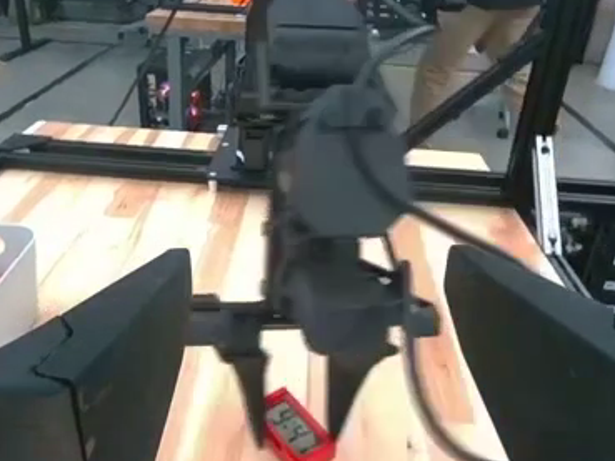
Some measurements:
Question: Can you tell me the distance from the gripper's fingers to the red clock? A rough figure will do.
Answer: 32 cm

